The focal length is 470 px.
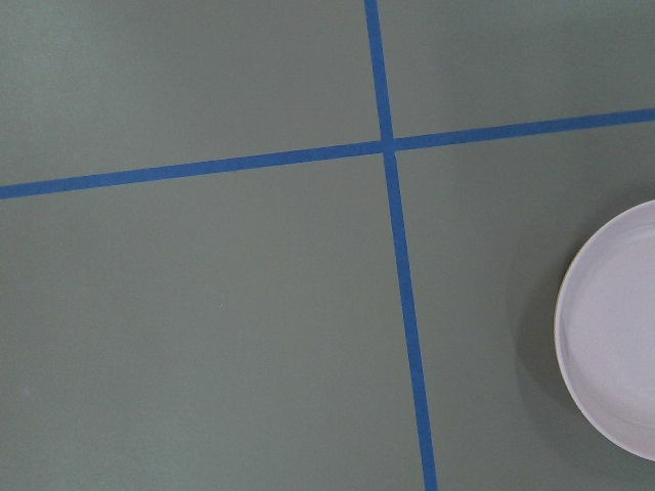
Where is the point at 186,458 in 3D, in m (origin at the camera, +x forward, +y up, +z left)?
(0.371, -0.165, 0.110)

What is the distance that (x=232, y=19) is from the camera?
376 millimetres

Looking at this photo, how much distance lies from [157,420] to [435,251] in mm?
255

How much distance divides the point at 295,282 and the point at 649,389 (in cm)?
28.9

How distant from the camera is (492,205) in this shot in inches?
14.82

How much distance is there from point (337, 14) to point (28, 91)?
25.2cm

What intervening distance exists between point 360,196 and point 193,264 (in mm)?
141

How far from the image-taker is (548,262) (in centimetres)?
37.6

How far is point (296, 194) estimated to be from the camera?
37.4cm

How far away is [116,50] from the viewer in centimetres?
37.4

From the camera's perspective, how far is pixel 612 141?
37.8 centimetres

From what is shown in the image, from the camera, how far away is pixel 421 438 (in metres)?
0.37

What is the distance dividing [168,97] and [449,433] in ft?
1.13

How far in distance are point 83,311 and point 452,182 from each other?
307 millimetres

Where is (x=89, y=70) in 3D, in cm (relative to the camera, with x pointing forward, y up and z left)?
(37.4, 14.0, 18.8)

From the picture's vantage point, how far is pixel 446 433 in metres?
0.37

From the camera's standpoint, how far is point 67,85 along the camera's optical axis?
0.37 metres

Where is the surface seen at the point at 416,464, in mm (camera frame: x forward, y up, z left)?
(373, -171, -69)
